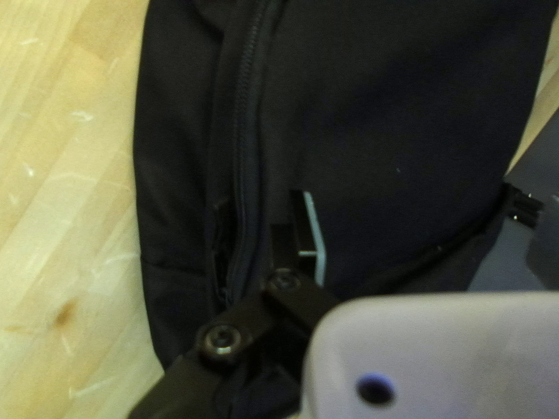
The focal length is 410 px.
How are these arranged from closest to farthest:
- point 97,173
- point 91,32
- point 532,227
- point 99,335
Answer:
1. point 91,32
2. point 97,173
3. point 99,335
4. point 532,227

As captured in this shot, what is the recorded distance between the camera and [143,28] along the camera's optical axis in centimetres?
22.7

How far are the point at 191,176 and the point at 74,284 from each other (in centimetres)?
11.7

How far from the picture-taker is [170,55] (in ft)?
0.743

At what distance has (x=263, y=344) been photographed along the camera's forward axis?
0.346 ft

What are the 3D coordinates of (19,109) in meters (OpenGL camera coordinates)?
(-0.140, 0.054, -0.211)

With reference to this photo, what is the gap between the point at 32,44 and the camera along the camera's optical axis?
201 millimetres

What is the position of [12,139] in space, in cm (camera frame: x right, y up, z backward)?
(-14.6, 3.8, -21.5)

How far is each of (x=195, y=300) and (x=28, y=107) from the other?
0.157m

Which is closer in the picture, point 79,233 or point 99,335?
point 79,233

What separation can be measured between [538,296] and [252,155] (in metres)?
0.148

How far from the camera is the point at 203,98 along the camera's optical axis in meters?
0.231

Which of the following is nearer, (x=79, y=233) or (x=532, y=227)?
(x=79, y=233)

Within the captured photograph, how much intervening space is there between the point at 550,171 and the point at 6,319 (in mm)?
778

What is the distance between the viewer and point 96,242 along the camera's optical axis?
272 mm

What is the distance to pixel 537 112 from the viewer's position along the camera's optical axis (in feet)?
1.839

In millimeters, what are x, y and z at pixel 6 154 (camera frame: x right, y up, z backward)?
(-151, 31, -217)

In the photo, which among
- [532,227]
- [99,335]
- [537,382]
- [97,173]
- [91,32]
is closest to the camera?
[537,382]

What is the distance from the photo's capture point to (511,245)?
705 millimetres

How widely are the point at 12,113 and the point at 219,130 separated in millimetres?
111

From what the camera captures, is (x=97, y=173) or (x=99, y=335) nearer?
(x=97, y=173)

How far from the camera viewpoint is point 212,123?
0.725 feet
